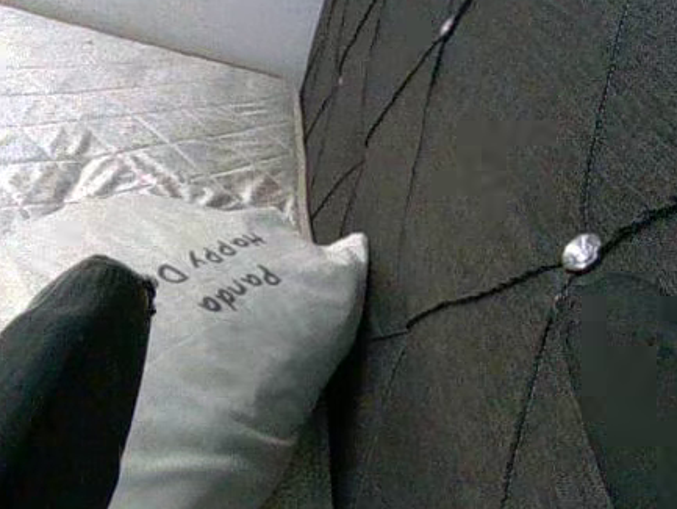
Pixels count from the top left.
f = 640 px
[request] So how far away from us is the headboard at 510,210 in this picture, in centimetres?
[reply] Depth: 34.4cm.
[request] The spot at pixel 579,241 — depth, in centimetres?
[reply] Roughly 28.1cm from the viewpoint.
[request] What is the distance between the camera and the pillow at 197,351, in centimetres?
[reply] It's roughly 39.8cm from the lens.
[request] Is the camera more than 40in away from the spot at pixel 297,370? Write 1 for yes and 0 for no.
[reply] 0
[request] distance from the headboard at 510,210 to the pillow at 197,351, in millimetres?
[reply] I'd say 205mm.
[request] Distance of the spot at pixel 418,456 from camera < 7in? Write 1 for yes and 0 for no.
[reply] 0
